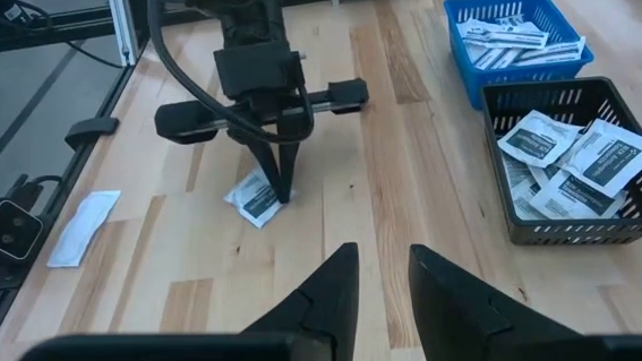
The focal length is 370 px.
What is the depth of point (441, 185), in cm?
33.4
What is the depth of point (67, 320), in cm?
29.4
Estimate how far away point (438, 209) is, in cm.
31.8
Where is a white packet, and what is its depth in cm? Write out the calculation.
Location: (609, 157)
Edges: (581, 137), (637, 174)
Size in pixels = √((637 - 581)² + (174 - 137)²) = 67 px
True size ≈ 5.1 cm
Depth = focal length · true size / size in pixels = 370 · 5.1 / 67 = 28.2 cm
